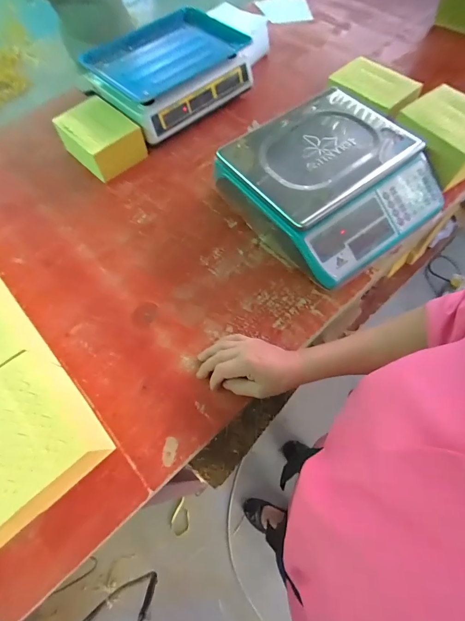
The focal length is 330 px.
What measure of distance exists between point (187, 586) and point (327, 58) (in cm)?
167.0

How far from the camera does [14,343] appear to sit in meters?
0.458

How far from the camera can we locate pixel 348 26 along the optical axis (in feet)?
3.422

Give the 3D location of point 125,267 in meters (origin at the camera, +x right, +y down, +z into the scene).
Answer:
(-0.196, -0.079, 0.609)

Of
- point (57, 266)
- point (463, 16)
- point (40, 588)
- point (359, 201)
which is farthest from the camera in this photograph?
point (463, 16)

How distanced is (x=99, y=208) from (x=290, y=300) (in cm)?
42.8

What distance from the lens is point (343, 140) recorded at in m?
0.588

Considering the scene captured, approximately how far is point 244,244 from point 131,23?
2.122 meters

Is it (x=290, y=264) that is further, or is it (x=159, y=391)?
(x=290, y=264)

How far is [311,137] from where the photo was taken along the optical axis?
0.593 m

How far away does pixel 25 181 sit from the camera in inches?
27.66

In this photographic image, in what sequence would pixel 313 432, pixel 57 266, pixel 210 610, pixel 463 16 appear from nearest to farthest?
1. pixel 57 266
2. pixel 463 16
3. pixel 210 610
4. pixel 313 432

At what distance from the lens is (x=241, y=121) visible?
30.46 inches

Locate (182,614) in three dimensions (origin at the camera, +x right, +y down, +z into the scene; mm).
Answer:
(-154, 934, 1021)

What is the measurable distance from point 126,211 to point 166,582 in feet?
3.720

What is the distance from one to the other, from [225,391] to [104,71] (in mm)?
694

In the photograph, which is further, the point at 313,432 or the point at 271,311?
the point at 313,432

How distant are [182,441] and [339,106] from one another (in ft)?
2.117

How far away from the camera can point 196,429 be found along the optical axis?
0.485 metres

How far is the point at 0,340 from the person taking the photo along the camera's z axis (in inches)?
17.54

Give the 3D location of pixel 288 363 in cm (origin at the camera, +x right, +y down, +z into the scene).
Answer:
(7.8, 7.5, 46.6)

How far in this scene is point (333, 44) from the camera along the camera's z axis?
0.958 meters

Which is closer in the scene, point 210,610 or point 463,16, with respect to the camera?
point 463,16
